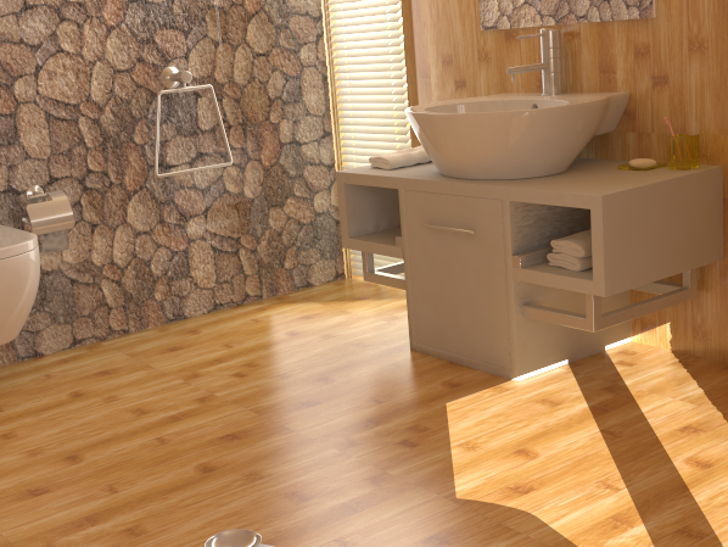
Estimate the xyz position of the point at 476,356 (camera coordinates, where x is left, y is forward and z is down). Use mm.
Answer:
(-337, 3301, 250)

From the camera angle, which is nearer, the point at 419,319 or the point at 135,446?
the point at 135,446

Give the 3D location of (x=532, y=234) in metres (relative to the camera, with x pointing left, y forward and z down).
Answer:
(-0.48, 3.13, -0.11)

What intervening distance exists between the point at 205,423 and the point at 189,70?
1.54 metres

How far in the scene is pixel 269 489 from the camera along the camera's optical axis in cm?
256

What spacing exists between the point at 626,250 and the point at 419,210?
0.72 meters

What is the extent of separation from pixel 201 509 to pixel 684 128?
1740mm

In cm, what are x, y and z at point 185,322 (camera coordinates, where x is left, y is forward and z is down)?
(69, 412, 19)

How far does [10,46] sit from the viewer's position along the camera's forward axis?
140 inches

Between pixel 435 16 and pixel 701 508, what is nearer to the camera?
pixel 701 508

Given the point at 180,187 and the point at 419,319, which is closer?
the point at 419,319

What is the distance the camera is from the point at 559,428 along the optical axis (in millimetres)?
2814

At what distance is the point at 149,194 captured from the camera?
396 cm

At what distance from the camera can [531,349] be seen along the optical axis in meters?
3.19

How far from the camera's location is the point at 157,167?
3.84 metres

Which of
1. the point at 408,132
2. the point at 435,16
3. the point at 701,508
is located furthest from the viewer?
the point at 408,132

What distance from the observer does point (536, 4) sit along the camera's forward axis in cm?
349

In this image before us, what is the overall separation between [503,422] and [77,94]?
6.28ft

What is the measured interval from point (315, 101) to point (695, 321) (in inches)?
71.2

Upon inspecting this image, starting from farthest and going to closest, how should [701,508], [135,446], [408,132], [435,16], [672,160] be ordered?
[408,132]
[435,16]
[672,160]
[135,446]
[701,508]

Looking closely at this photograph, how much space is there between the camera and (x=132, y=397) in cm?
329

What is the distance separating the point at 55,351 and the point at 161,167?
781 millimetres

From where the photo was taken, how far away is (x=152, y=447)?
9.43 feet
